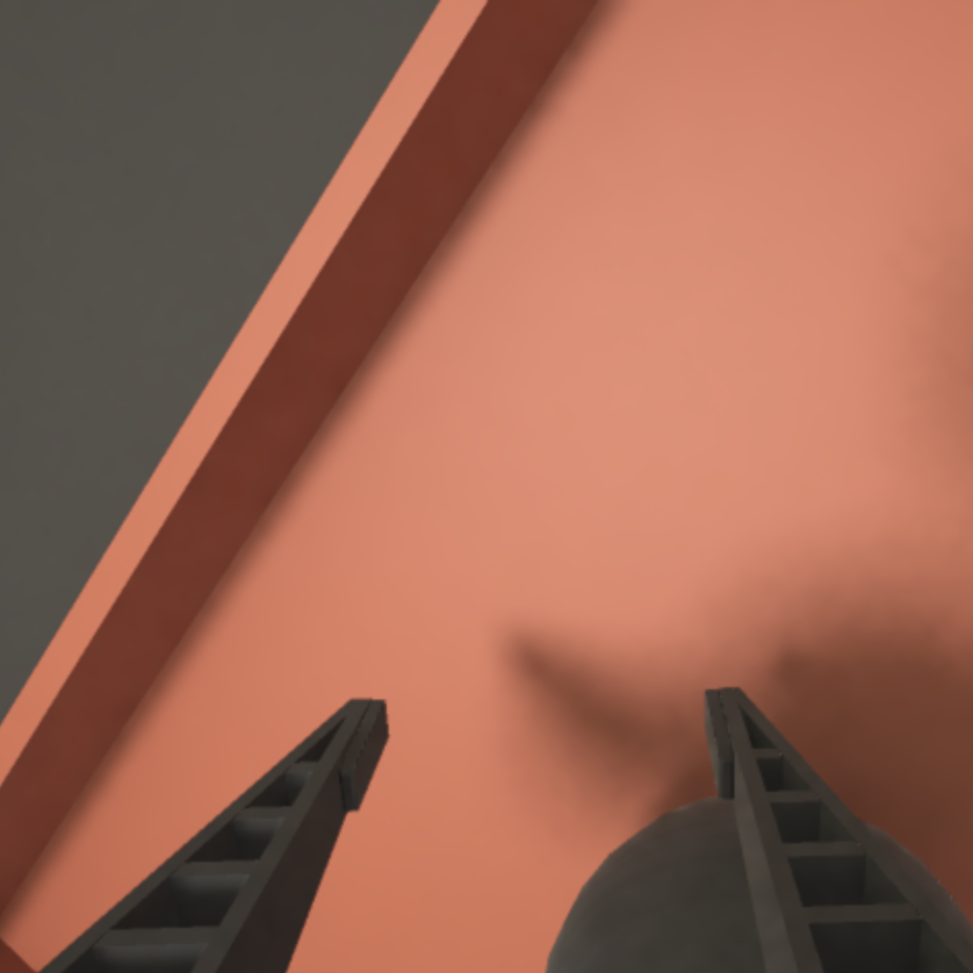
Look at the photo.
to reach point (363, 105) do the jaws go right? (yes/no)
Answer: no
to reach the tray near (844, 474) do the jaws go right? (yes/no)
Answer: yes
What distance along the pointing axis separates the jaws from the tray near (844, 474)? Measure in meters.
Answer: 0.029 m
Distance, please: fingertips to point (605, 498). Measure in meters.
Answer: 0.045 m
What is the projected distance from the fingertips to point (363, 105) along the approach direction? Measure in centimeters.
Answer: 6.4 cm
